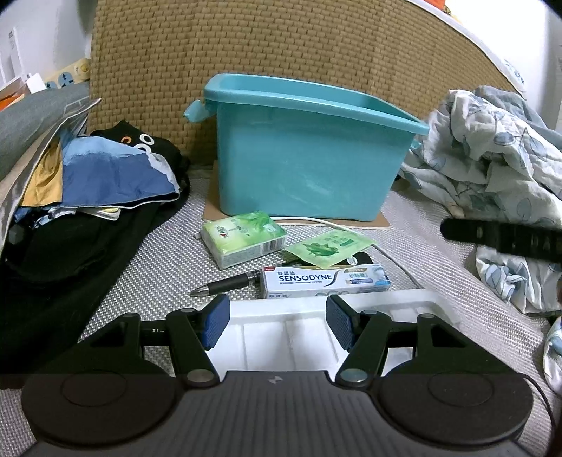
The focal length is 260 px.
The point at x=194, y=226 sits 0.299 m from the camera.
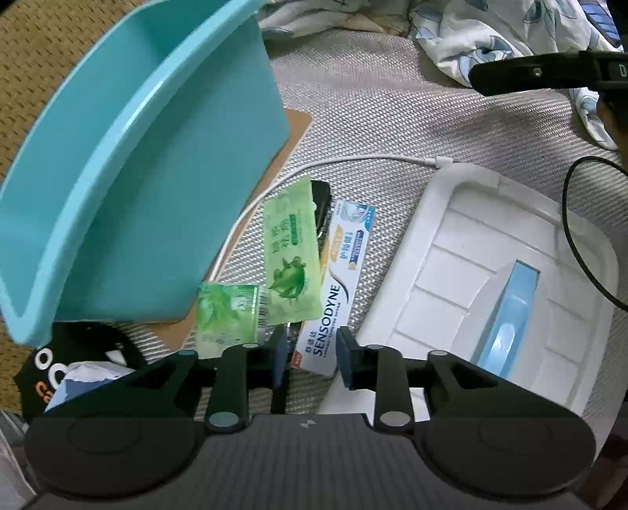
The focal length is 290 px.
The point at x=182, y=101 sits 0.127 m from the camera.
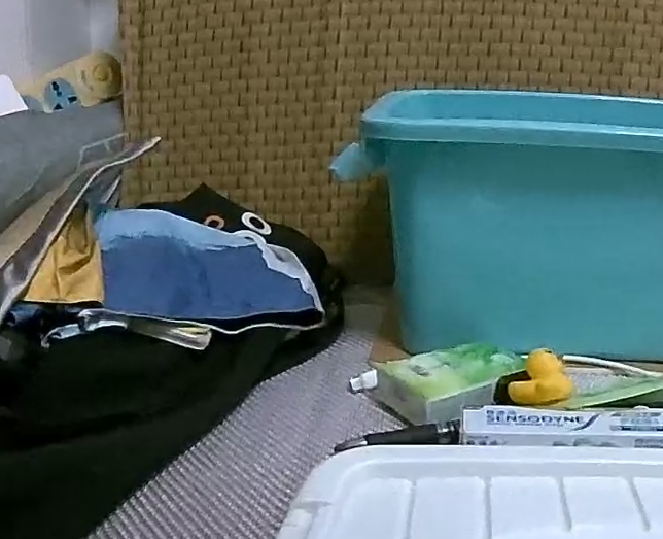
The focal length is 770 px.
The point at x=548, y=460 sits 0.328 m from the camera.
